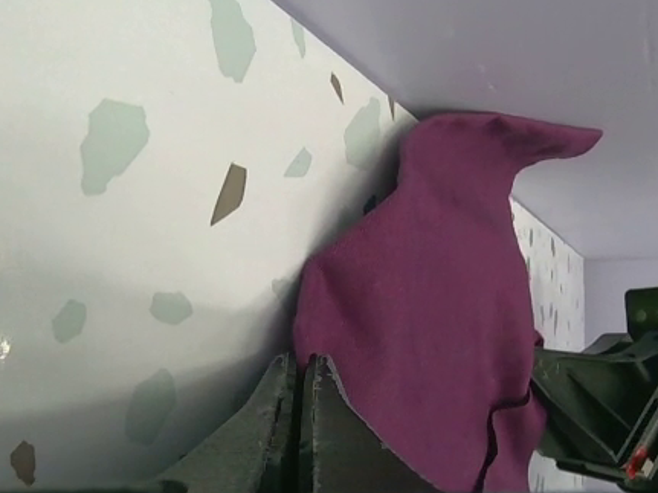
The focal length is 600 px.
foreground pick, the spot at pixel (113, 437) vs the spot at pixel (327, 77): The spot at pixel (113, 437)
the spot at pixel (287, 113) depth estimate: 0.16 metres
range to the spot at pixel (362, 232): 0.18 metres
